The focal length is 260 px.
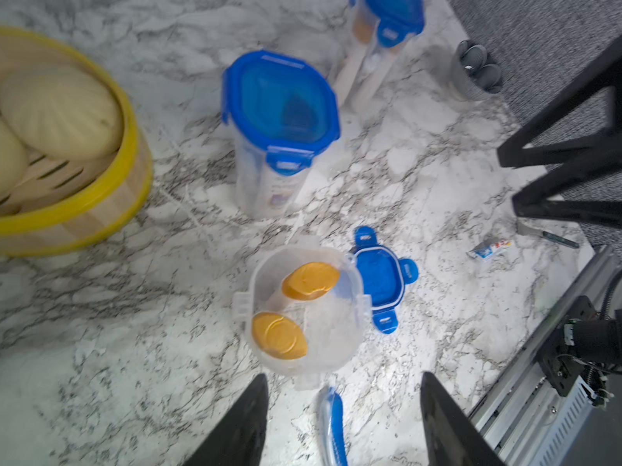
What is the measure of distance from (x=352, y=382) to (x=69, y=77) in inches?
14.40

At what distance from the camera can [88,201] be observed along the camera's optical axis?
0.22 meters

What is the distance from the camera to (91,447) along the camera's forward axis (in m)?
0.22

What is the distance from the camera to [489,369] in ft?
1.12

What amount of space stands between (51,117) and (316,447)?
0.35m

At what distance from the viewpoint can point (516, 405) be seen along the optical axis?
335mm

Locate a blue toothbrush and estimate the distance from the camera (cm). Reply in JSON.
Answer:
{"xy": [333, 423], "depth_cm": 25.8}

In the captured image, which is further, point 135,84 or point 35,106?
point 135,84

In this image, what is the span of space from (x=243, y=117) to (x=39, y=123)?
165 millimetres

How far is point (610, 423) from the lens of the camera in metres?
0.37

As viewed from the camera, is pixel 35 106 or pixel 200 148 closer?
pixel 35 106

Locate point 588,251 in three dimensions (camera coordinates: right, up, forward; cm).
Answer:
(59.9, -3.8, 49.6)

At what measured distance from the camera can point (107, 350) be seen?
23.9 centimetres

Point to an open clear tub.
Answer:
[337, 346]

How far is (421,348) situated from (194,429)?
0.26 metres

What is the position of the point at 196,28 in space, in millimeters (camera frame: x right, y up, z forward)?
(-145, 248, 362)

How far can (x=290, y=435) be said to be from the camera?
0.26 m

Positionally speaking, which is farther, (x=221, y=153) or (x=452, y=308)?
(x=452, y=308)

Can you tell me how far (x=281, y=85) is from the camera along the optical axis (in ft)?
0.65
